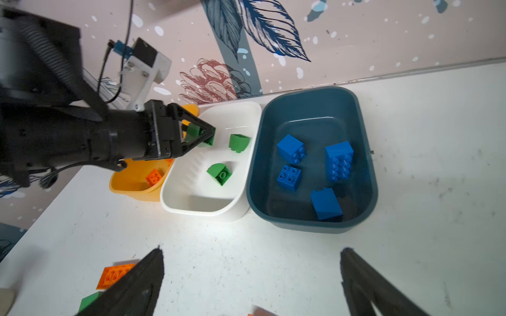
[request] Is it accurate to tell a viewer of this photo that the blue lego at (324, 199) sits on the left side of the long orange lego at (113, 273)?
[reply] no
[request] If the robot clears objects from right to left in the image, which does it pick first, the long orange lego at (113, 273) or the blue lego at (324, 199)?
[reply] the blue lego
